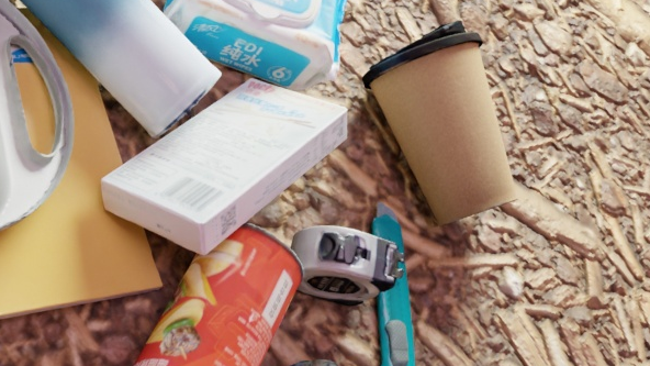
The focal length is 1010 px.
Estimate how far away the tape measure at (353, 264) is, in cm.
66.8
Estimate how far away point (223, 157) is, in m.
0.643
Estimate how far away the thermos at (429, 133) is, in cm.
74.7
